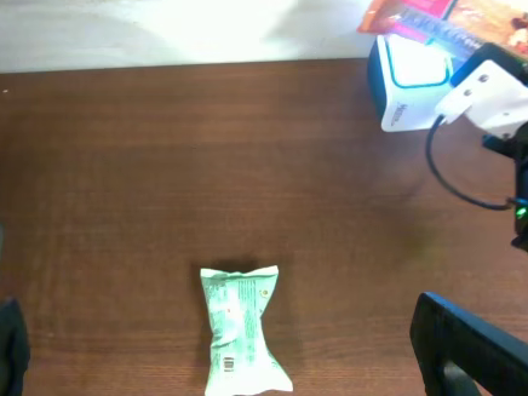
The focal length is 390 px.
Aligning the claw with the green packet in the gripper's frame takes 0.024 metres to the right and 0.265 metres down.
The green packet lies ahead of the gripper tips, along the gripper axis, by 0.191 metres.
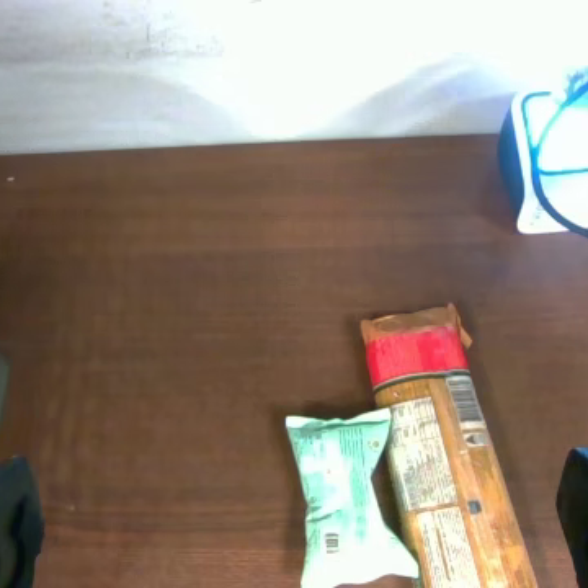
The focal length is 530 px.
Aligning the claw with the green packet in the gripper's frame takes 0.039 metres to the right and 0.263 metres down.
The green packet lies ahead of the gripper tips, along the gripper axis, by 0.191 metres.
